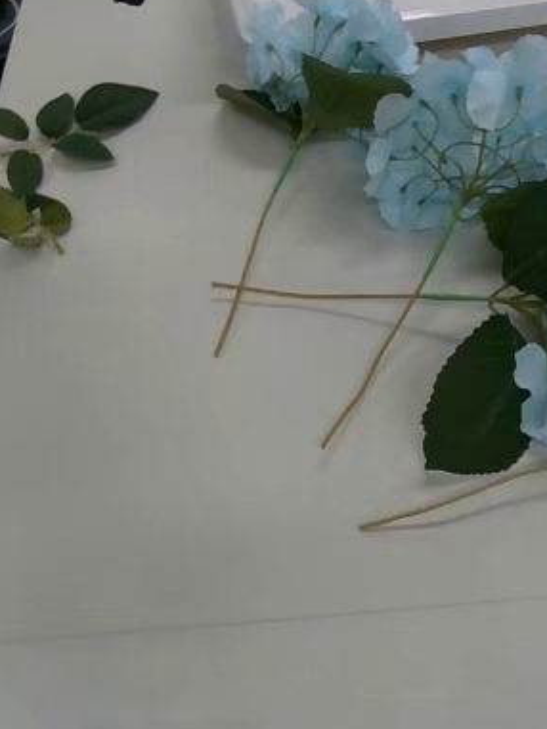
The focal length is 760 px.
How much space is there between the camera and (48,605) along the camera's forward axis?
0.444 metres

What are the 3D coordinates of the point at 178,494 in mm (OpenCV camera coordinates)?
(-58, 81, 469)

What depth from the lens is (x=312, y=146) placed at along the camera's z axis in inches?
24.39

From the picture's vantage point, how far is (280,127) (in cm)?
63.8

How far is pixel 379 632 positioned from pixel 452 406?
13.3 cm

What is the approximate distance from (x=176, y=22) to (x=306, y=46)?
0.658 feet

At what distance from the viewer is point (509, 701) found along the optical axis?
1.212 feet

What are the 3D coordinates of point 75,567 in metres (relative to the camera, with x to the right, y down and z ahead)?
(-0.119, 0.122, 0.454)

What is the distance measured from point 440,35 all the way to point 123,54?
298 mm

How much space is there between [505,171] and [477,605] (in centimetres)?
27.5

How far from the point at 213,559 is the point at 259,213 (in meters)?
0.275

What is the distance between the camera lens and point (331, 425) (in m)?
0.476

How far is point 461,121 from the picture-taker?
0.493 m

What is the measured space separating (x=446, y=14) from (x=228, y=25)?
0.177m

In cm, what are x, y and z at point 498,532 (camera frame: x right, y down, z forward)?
(12.8, 9.6, 41.8)

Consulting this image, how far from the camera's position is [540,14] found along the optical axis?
61.1 centimetres

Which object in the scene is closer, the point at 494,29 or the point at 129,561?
the point at 129,561

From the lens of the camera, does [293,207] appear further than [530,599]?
Yes

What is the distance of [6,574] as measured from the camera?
1.508ft

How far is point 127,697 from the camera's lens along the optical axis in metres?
0.407

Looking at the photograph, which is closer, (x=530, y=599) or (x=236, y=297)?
(x=530, y=599)
